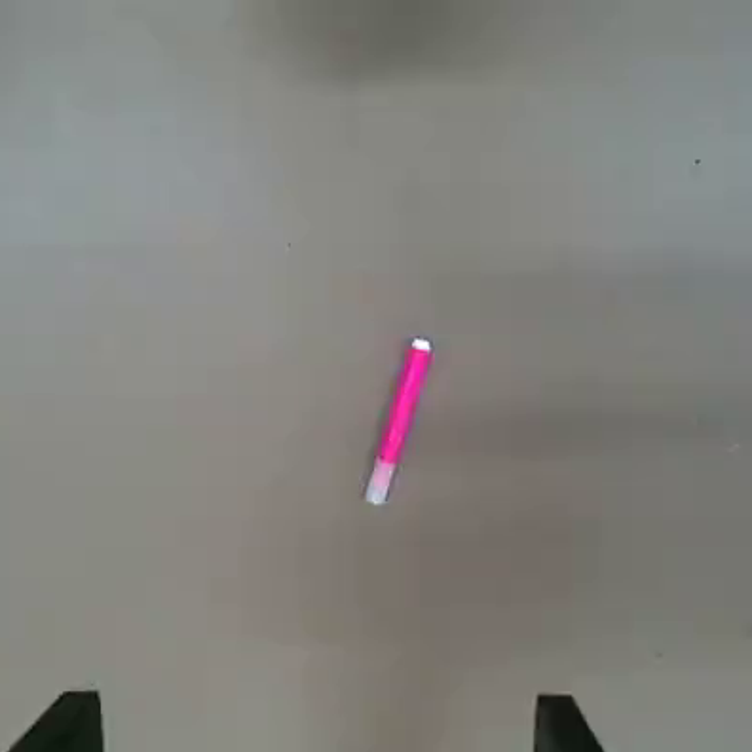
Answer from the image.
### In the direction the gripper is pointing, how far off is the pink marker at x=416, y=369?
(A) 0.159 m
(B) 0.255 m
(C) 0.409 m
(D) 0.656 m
(C)

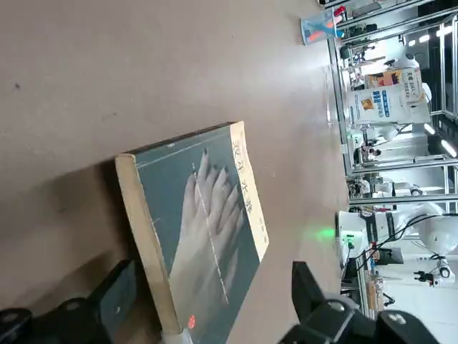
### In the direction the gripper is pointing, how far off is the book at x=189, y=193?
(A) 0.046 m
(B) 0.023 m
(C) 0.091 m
(A)

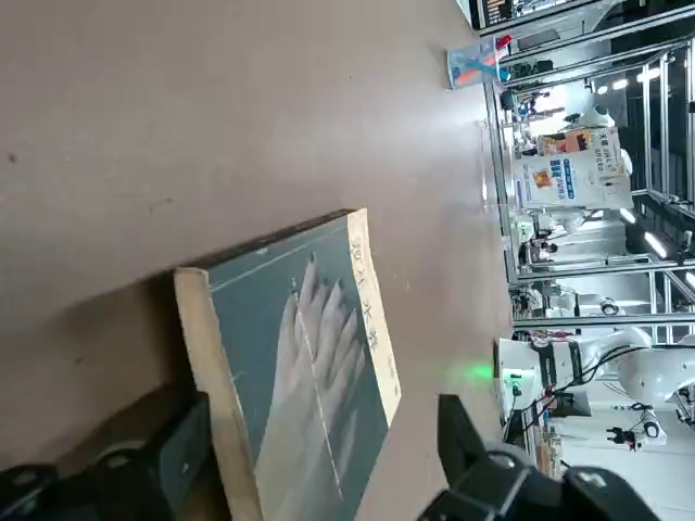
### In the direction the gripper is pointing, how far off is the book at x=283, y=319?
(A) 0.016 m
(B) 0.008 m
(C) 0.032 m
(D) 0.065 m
(C)

